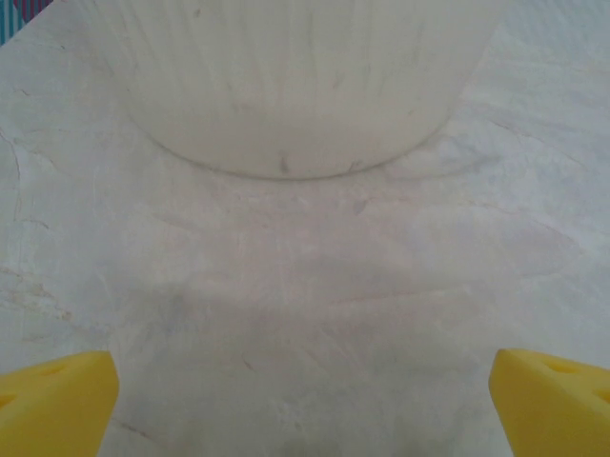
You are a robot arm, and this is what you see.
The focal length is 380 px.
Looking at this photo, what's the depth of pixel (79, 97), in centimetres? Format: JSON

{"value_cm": 22.4}

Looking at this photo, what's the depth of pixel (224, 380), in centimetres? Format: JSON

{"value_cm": 13.6}

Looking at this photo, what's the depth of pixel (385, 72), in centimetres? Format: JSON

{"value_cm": 13.6}

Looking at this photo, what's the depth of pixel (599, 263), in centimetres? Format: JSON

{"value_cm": 16.4}

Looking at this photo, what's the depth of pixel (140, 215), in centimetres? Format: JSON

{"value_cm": 17.6}

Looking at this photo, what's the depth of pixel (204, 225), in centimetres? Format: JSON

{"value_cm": 17.4}

